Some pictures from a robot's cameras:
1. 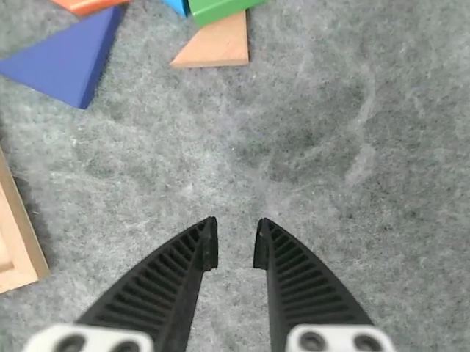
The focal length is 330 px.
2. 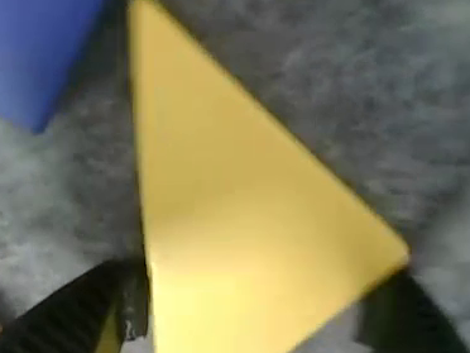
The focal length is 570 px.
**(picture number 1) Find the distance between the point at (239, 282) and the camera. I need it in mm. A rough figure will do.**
roughly 165 mm

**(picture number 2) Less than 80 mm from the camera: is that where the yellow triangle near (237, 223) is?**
no

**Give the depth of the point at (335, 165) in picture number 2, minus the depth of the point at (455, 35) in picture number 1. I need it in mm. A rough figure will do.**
-38 mm

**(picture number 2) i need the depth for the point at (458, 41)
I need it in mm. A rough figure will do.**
roughly 99 mm

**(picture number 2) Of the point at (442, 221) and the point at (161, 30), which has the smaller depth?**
the point at (161, 30)

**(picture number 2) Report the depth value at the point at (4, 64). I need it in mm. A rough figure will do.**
roughly 87 mm

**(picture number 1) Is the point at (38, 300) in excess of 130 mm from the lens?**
yes

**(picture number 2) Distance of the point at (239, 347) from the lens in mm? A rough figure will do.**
roughly 118 mm

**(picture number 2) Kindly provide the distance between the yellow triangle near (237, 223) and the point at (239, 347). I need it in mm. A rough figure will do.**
roughly 29 mm

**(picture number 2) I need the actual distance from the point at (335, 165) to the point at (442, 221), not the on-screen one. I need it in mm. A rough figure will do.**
roughly 24 mm

